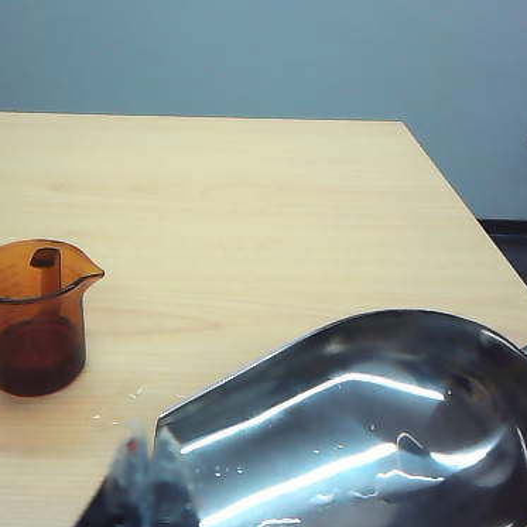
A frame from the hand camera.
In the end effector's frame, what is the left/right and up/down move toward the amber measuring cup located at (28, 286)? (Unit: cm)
Left by 9.6 cm, down by 14.3 cm.

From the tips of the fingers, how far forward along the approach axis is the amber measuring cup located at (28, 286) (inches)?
Roughly 8.3 in.

